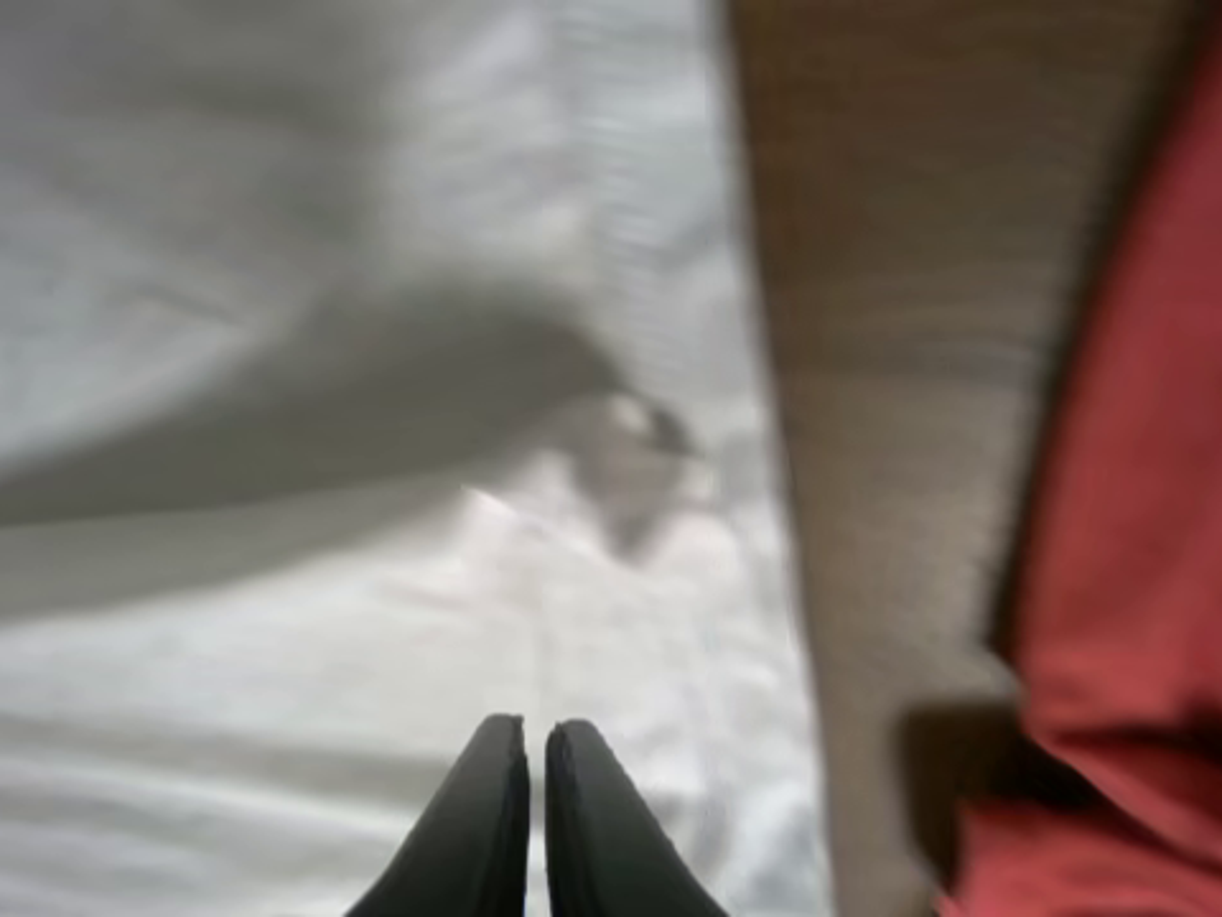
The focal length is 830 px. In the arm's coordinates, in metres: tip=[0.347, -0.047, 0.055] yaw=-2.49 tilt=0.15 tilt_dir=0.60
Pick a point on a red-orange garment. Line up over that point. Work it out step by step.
Red-orange garment: pixel (1190, 576)
Spot straight below the gripper: (588, 501)
Error right in the picture ≈ 0.096 m
Error up in the picture ≈ 0.001 m
Picture right, in the arm's axes = (cos(yaw), sin(yaw)) = (cos(-2.49), sin(-2.49)) = (-0.795, -0.606)
Picture up, in the arm's axes = (-sin(yaw), cos(yaw)) = (0.606, -0.795)
Move = error right * picture right + error up * picture up = 0.096 * (-0.795, -0.606) + 0.001 * (0.606, -0.795) = (-0.076, -0.059) m
Target = tip + move = (0.347, -0.047) + (-0.076, -0.059) = (0.271, -0.106) m
Distance to move = sqrt((-0.076)^2 + (-0.059)^2) = 0.096 m
Lined up already (within 0.02 m)? 0.096 >= 0.02, so no
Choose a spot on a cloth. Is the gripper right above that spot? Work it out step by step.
Cloth: pixel (250, 444)
Spot straight below the gripper: (588, 501)
Error right in the picture ≈ -0.067 m
Error up in the picture ≈ 0.007 m
Picture right, in the arm's axes = (cos(yaw), sin(yaw)) = (cos(-2.49), sin(-2.49)) = (-0.795, -0.606)
Picture up, in the arm's axes = (-sin(yaw), cos(yaw)) = (0.606, -0.795)
Move = error right * picture right + error up * picture up = -0.067 * (-0.795, -0.606) + 0.007 * (0.606, -0.795) = (0.058, 0.035) m
Target = tip + move = (0.347, -0.047) + (0.058, 0.035) = (0.405, -0.012) m
Distance to move = sqrt(0.058^2 + 0.035^2) = 0.068 m
Lined up (within 0.02 m)? 0.068 >= 0.02, so no
